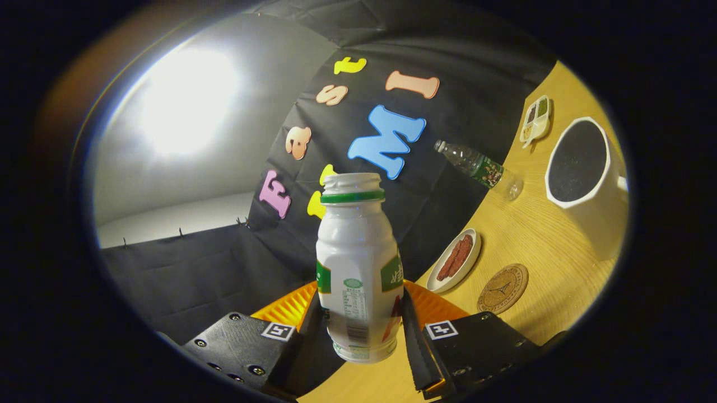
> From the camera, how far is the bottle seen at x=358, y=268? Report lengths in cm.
9.0
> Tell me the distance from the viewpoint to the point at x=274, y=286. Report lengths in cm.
85.4
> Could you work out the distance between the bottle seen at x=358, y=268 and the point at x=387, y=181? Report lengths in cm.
74.2
